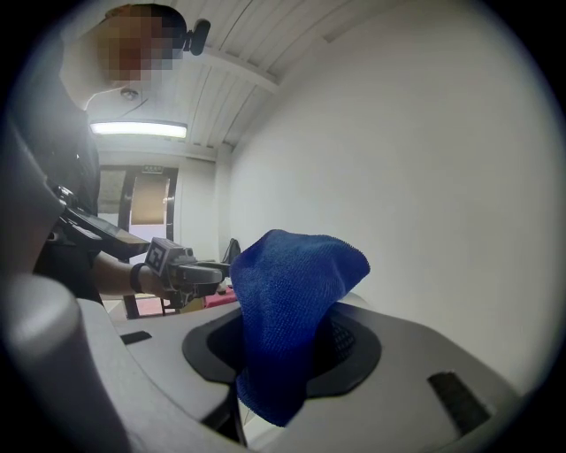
Please compare pixel (385, 224) and pixel (331, 209) and say which is nearer to the camera. Tell me briefly. Pixel (385, 224), by the look of it.
Which of these two is further from the camera: pixel (324, 185), pixel (202, 244)? Tell me briefly. Pixel (202, 244) is further away.
Relative to the camera, is pixel (256, 280) nearer than pixel (161, 190)? (yes/no) yes
How far does pixel (306, 129) lie from the point of view of this shot? Tell me briefly. 73.9 cm, roughly.
